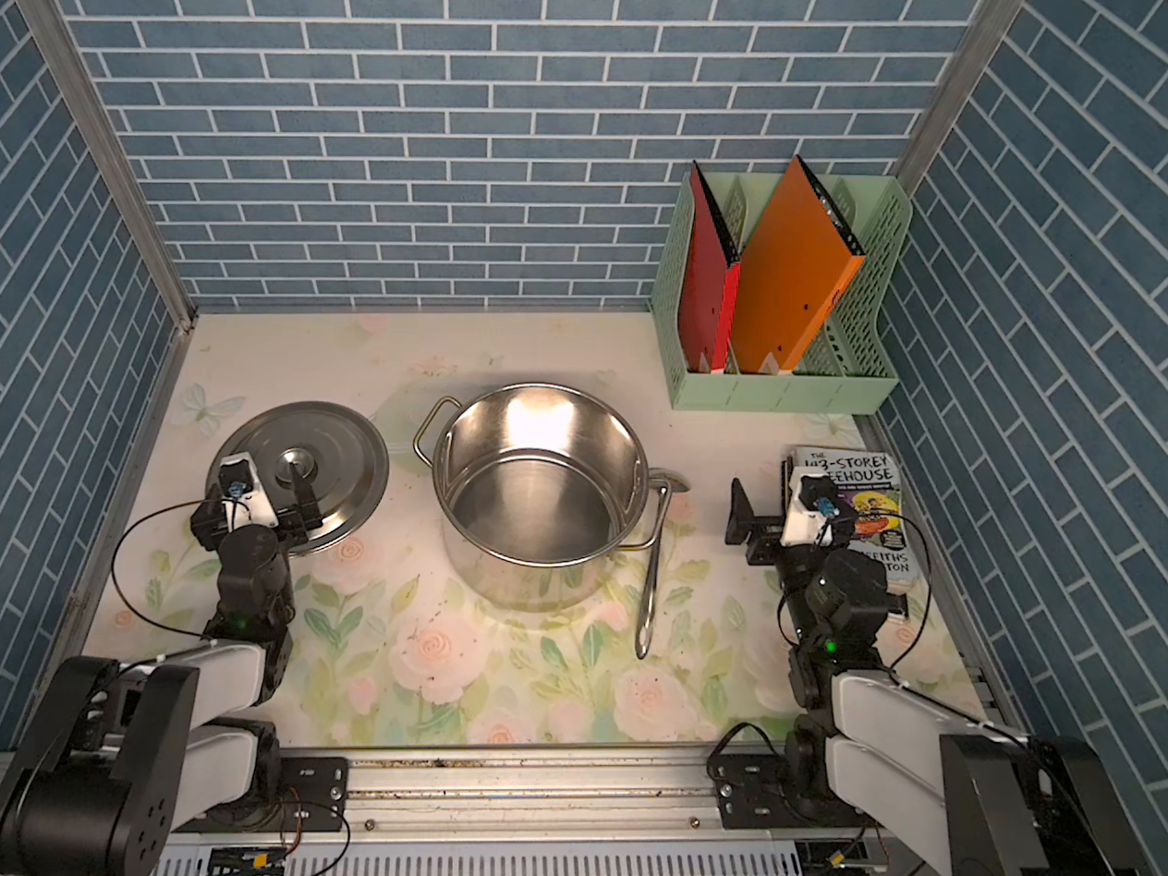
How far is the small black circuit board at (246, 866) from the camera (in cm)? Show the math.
Physical size ≈ 8.0 cm
Opposite edges: (208, 866), (283, 866)
Size in the image = 283 − 208 = 75 px
Focal length ≈ 680 px
Distance from the camera = focal length × physical size / size in the image = 680 × 8.0 / 75 = 72.5 cm
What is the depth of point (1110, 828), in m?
0.426
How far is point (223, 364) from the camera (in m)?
1.159
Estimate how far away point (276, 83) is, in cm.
94.0
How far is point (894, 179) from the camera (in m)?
1.046
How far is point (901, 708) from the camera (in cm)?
55.4
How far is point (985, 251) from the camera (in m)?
0.903
